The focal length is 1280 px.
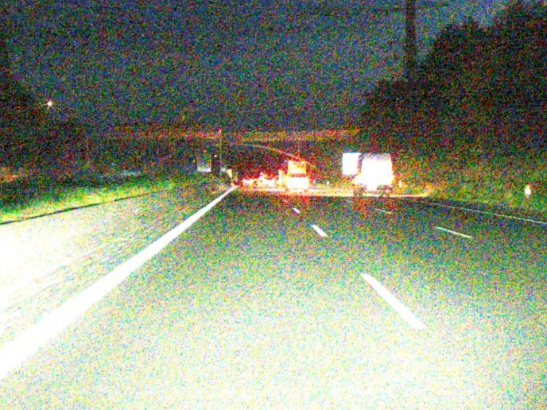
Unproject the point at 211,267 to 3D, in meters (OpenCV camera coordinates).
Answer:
(-1.01, 0.97, 21.08)

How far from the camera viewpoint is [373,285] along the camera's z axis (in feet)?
57.8

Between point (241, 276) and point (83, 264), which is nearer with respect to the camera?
point (241, 276)

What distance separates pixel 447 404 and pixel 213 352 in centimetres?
297

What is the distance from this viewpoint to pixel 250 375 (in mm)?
10055

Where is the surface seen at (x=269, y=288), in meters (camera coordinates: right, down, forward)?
(-0.06, 1.07, 17.26)

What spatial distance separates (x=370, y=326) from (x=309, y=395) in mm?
4274

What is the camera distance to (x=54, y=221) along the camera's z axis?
20.7 m

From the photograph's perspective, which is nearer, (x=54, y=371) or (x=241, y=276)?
(x=54, y=371)

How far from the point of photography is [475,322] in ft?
44.4

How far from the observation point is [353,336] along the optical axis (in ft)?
40.3

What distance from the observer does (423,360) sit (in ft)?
35.4

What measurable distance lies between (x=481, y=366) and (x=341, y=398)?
6.13 feet

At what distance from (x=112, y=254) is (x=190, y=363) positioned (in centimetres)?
1383

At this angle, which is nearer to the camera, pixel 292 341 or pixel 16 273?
pixel 292 341

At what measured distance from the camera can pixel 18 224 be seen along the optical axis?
1820 centimetres

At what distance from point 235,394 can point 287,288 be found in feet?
26.6

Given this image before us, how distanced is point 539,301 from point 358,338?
426 cm

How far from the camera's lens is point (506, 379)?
32.3 feet

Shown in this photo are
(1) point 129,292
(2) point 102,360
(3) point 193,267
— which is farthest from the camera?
(3) point 193,267

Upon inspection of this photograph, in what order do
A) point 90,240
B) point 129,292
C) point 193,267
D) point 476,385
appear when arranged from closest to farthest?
point 476,385 → point 129,292 → point 193,267 → point 90,240

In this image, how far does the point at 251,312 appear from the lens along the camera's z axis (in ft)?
47.2

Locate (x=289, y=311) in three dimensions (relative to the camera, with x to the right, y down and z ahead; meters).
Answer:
(0.18, 1.14, 14.46)
